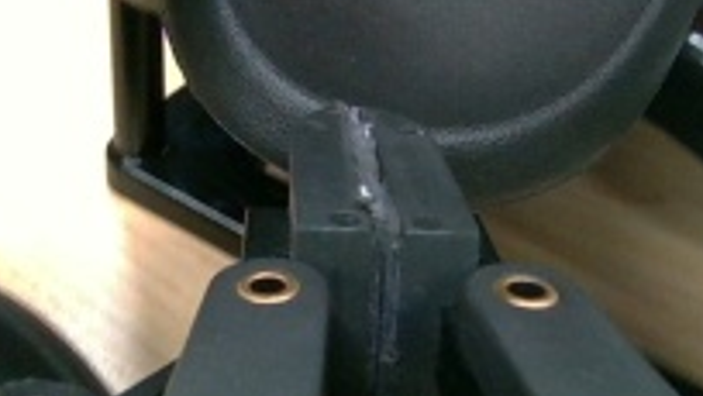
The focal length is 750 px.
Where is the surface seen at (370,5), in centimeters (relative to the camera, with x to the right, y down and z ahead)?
(0.3, -3.6, 13.8)

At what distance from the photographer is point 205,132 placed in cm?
25.6

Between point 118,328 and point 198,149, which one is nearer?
point 118,328

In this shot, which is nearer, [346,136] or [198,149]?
[346,136]

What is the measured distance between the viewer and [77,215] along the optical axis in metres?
0.237

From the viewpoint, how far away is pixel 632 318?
24.2 cm

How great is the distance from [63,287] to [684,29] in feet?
0.572

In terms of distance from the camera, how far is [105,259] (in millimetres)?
226

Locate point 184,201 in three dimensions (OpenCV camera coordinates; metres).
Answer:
(-0.053, 0.001, 0.234)

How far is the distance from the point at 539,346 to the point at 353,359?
0.023 m

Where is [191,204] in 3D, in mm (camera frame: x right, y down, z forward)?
(-51, 2, 234)

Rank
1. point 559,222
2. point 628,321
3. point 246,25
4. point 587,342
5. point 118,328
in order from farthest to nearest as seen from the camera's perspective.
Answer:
point 559,222 → point 628,321 → point 118,328 → point 246,25 → point 587,342

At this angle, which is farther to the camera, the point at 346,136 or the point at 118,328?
the point at 118,328

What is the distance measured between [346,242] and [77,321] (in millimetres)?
154

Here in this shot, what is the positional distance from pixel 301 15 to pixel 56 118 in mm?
167

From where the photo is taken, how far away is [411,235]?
7.9cm

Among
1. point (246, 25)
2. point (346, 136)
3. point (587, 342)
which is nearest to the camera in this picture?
point (587, 342)

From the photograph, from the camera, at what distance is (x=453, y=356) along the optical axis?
7.7 cm

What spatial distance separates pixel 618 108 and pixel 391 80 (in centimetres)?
3.9

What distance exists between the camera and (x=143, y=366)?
0.203m

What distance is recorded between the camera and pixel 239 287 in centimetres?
7.2

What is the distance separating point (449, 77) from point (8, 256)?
6.09 inches

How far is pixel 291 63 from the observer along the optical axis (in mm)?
128
